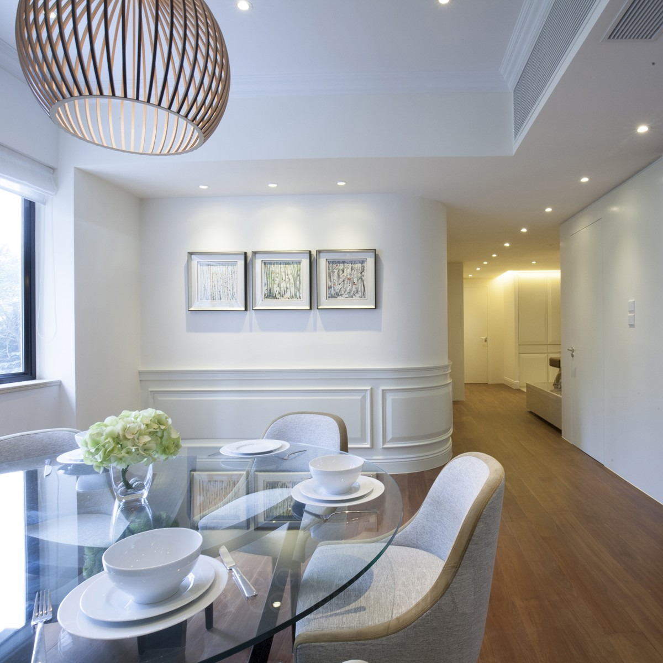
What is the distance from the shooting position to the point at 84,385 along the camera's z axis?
333 cm

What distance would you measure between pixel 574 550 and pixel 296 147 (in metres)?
3.10

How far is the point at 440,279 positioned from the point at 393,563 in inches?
123

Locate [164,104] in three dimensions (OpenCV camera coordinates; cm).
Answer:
(-69, -94, 185)

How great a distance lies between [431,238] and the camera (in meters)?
4.12

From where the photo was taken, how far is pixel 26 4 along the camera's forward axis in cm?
115

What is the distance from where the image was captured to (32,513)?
1353mm

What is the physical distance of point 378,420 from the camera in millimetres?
3990

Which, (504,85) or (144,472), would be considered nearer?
(144,472)

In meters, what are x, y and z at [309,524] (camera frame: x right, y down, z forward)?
(-0.06, 0.54, 1.25)

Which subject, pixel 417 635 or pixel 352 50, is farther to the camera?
pixel 352 50

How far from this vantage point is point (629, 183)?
3.54 meters

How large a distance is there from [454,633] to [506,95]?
3239 millimetres

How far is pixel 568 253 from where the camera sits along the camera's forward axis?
487 centimetres

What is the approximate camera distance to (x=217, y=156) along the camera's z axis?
3.17 meters

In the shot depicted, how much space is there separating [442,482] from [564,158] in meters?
2.67

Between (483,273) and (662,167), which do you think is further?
(483,273)

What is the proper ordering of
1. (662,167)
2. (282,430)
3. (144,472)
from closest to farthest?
(144,472) < (282,430) < (662,167)

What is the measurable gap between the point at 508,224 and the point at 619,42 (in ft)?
10.7

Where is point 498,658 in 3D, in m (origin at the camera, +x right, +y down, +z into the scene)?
(0.65, 1.28, 1.75)

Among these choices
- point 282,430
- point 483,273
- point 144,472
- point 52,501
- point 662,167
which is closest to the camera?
point 52,501

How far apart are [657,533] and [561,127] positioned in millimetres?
2536

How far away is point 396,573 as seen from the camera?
1411 mm
